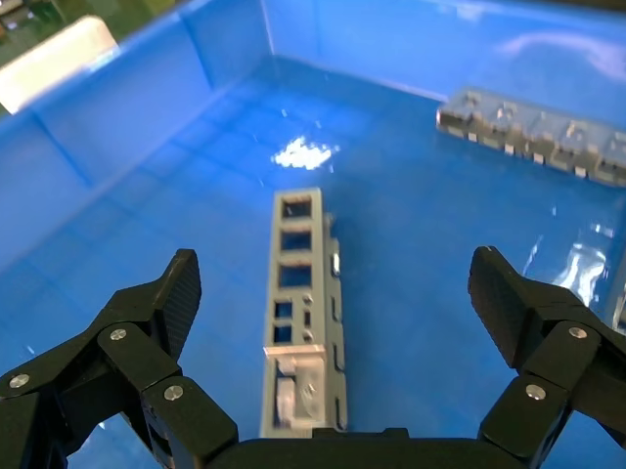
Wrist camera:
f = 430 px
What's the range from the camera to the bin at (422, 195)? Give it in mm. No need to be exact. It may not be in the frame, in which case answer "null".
~245 millimeters
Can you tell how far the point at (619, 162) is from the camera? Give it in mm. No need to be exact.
~224 millimeters
